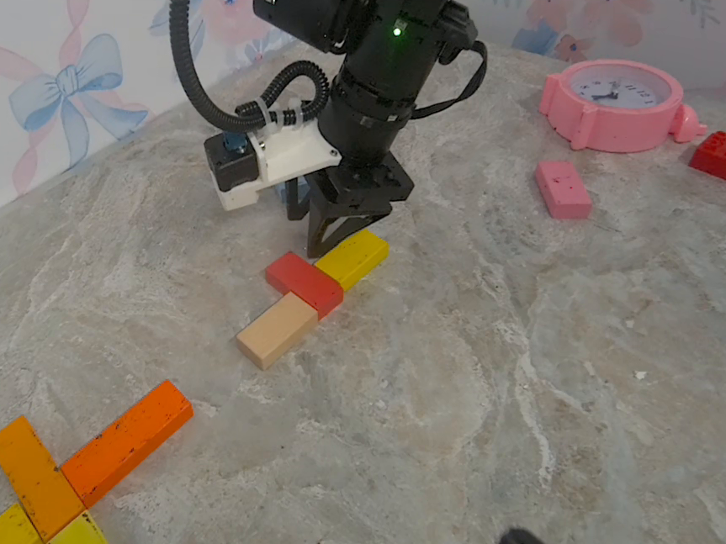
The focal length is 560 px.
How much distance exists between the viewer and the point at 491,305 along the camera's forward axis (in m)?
0.474

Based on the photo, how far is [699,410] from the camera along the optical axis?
0.425 metres

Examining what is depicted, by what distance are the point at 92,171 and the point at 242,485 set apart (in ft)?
1.254

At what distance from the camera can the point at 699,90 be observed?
73.3 cm

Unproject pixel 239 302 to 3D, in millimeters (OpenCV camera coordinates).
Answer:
(-104, 24, 459)

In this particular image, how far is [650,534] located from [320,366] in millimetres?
204

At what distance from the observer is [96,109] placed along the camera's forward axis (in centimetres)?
59.9

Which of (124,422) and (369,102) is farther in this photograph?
(369,102)

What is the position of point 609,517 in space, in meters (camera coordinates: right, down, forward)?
(0.131, 0.128, 0.371)

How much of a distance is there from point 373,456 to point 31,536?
0.213 m

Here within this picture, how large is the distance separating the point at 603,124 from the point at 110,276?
0.483 m

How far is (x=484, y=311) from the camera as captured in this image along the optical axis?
0.470 metres

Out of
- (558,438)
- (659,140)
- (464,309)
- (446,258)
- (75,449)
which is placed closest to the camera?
(75,449)

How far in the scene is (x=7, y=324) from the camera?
1.391ft

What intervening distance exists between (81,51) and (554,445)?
552 millimetres

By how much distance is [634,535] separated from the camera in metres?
0.366

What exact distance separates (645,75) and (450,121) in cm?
18.4

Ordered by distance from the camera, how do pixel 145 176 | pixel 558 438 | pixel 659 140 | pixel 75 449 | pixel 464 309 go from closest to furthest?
pixel 75 449 → pixel 558 438 → pixel 464 309 → pixel 145 176 → pixel 659 140

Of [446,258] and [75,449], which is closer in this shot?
[75,449]

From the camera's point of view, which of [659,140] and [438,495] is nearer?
[438,495]

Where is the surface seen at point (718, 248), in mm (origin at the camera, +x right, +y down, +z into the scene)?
(269, -21, 528)

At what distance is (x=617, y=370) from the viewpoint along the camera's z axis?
44.2cm

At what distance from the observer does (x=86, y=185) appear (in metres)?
0.554
